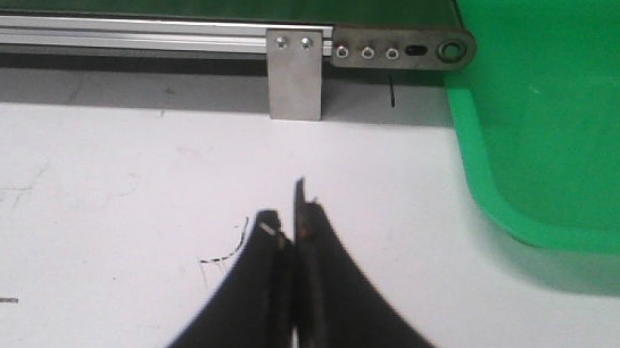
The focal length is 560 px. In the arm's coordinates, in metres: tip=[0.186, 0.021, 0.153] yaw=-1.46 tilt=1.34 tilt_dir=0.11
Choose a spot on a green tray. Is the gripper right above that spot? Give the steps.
Green tray: at (558, 100)
Going straight down, the gripper lands: below the image
Gap right in the image: about 0.176 m
Gap up in the image: about 0.231 m
Image right, in the arm's axes = (cos(yaw), sin(yaw)) = (cos(-1.46), sin(-1.46)) = (0.111, -0.994)
Image up, in the arm's axes = (-sin(yaw), cos(yaw)) = (0.994, 0.111)
Move = gap right * image right + gap up * image up = 0.176 * (0.111, -0.994) + 0.231 * (0.994, 0.111) = (0.249, -0.149) m
New position = tip + move = (0.186, 0.021) + (0.249, -0.149) = (0.435, -0.128) m
Length of the move = sqrt(0.249^2 + (-0.149)^2) = 0.290 m
Lined up (within 0.02 m)? 0.290 >= 0.02, so no
